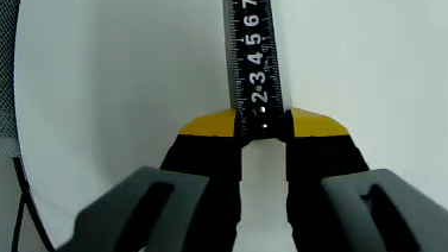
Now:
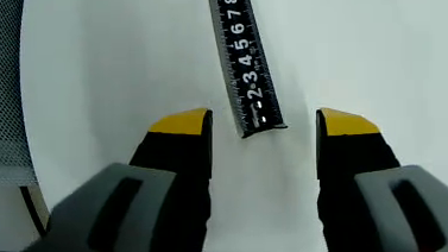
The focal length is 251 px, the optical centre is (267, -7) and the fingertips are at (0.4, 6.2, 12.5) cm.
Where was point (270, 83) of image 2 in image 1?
[278, 88]
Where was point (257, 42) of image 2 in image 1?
[271, 39]
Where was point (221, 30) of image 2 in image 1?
[232, 21]
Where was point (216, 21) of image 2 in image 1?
[228, 12]
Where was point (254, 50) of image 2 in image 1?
[267, 48]
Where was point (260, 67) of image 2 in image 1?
[270, 68]
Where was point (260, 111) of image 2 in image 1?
[262, 117]
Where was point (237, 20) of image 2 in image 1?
[251, 11]
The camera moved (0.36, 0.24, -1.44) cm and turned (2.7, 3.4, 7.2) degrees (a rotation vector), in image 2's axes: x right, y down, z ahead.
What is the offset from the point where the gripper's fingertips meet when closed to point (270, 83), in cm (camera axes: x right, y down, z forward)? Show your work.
Match in image 1: (278, 88)
Lens distortion: small
With the camera's turn undone = (278, 88) rotated by (-2.7, -3.4, -7.2) degrees = (276, 100)
Disparity in y = 100 - 83 = 17 px
Pixels from centre = 100 - (-7) = 107 px
Depth = (focal length * move down - pixels from centre * move ahead) / disparity = (251 * 0.24 - 107 * (-1.44)) / 17 = (60.24 - (-154.08)) / 17 = 214.32 / 17 = 12.6 cm
Right of the camera ~ 0.2 cm
Down from the camera ~ 4.7 cm
From the fingertips = (right, down, depth) - fingertips = (0.2, 4.7, 12.6) - (0.4, 6.2, 12.5) = (-0.2, -1.5, 0.1) cm
If I closed now, would that point be between the fingertips? maybe
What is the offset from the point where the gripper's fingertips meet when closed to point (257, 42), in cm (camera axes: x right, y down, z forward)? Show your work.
Match in image 1: (271, 39)
Lens distortion: small
With the camera's turn undone = (271, 39) rotated by (-2.7, -3.4, -7.2) degrees = (263, 51)
Disparity in y = 51 - 42 = 9 px, too small to triangulate
Estimated depth ~ 14.4 cm
Right of the camera = (x - centre x) * depth / focal length = (257 - 267) * 14.4 / 251 = -0.6 cm
Down from the camera = (y - centre y) * depth / focal length = (42 - (-7)) * 14.4 / 251 = 2.8 cm
From the fingertips = (right, down, depth) - fingertips = (-0.6, 2.8, 14.4) - (0.4, 6.2, 12.5) = (-1.0, -3.4, 1.9) cm
If I closed now, would that point be between the fingertips? no
